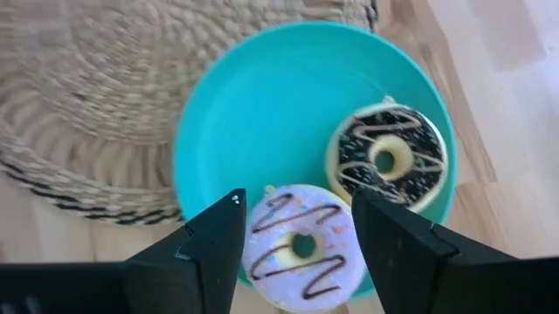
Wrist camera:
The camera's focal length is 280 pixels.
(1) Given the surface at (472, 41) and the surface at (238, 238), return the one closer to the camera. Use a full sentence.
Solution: Comparing the surface at (472, 41) and the surface at (238, 238), the smaller distance from the camera belongs to the surface at (238, 238).
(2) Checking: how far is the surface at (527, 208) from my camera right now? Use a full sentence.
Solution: The depth of the surface at (527, 208) is 21.5 cm.
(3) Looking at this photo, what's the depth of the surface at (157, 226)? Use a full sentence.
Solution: The camera sees the surface at (157, 226) at a depth of 22.3 cm.
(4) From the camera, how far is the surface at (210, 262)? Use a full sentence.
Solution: Judging by eye, the surface at (210, 262) is 6.4 cm from the camera.
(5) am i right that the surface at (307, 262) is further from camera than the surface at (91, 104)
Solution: No.
